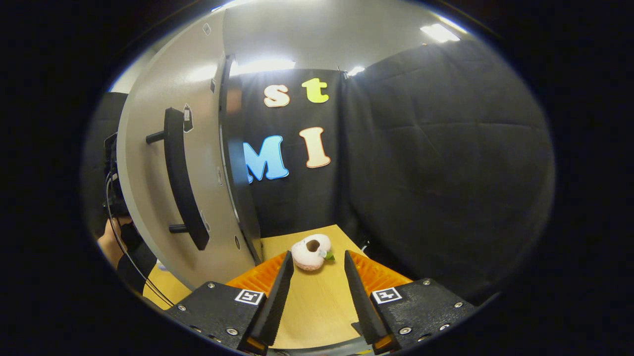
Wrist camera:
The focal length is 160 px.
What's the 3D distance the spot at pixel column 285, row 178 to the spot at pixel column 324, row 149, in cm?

32.4 cm

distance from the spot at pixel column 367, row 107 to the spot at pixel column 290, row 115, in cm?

51.0 cm

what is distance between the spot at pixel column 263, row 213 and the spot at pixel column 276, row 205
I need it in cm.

10.0 cm

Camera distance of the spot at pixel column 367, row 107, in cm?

87.6 cm

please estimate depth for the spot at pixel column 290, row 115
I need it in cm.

95.8 cm

